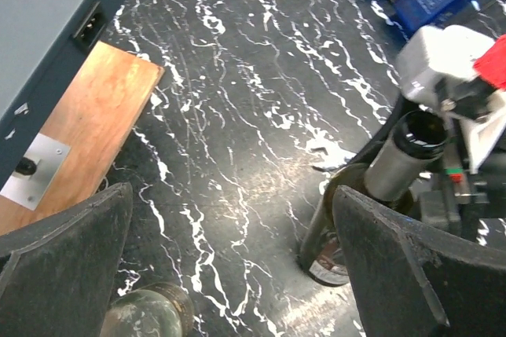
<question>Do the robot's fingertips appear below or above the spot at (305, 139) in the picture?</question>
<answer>below</answer>
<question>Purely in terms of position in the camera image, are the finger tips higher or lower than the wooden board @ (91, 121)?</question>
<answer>lower</answer>
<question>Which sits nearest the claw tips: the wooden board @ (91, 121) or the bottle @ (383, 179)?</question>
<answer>the bottle</answer>
